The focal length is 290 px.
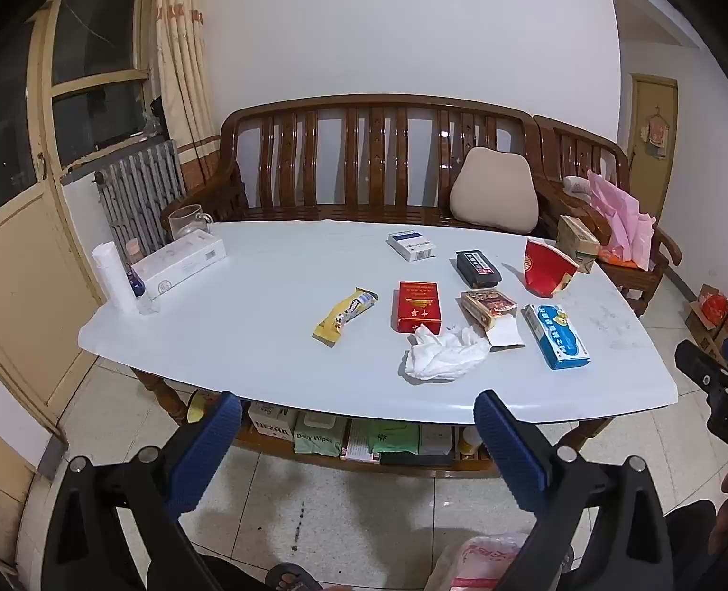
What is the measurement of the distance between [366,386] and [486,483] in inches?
24.35

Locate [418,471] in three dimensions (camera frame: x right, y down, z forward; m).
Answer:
(0.119, 0.378, 0.538)

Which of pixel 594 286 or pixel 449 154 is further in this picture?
pixel 449 154

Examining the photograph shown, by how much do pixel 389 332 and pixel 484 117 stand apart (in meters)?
1.410

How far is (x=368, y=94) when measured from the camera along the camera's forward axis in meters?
1.230

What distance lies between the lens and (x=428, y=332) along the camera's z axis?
34.1 cm

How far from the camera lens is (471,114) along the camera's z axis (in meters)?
1.206

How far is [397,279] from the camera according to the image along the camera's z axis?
478 mm

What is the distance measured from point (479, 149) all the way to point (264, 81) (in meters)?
1.186

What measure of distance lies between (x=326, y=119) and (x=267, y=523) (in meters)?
1.716

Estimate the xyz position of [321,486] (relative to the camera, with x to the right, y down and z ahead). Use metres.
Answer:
(-0.110, 0.504, 0.647)

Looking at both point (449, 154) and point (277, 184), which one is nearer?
point (449, 154)

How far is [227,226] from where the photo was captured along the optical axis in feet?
2.304

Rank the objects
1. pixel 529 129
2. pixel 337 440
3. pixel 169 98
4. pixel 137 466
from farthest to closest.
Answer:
pixel 529 129 > pixel 169 98 > pixel 337 440 > pixel 137 466

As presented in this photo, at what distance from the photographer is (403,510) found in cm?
59.0

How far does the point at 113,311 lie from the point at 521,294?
0.765 metres

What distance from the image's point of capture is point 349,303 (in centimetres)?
38.1

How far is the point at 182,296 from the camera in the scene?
0.453 meters

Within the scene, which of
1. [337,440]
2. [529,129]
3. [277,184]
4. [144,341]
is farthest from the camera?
[277,184]

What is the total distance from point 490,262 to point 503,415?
439 millimetres

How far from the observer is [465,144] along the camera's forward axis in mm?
1273

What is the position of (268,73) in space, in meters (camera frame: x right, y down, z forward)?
(-0.502, -1.217, 1.176)

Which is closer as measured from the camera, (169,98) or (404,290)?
(404,290)
